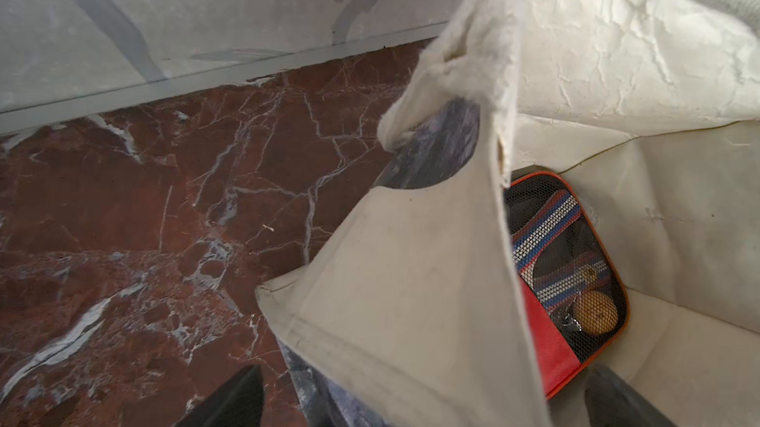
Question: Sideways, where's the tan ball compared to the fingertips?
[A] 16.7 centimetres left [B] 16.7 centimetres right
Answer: [B]

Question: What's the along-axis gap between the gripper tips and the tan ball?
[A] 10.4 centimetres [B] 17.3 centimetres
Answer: [B]

